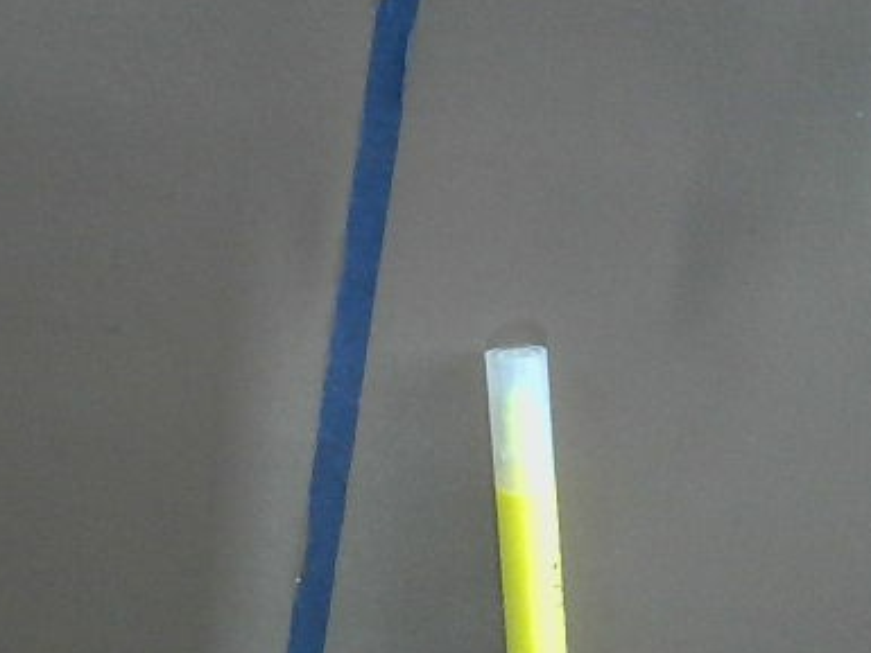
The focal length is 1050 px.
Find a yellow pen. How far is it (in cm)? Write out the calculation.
Pixel: (521, 407)
Edge pixels: (504, 593), (563, 588)
Span in the image = sqrt((563 - 504)**2 + (593 - 588)**2) = 59 px
True span ~ 1.5 cm
Depth = focal length * true span / span in the image = 1050 * 1.5 / 59 = 26.7 cm
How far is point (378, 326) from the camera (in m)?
0.272
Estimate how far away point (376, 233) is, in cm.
26.8
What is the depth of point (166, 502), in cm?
28.3
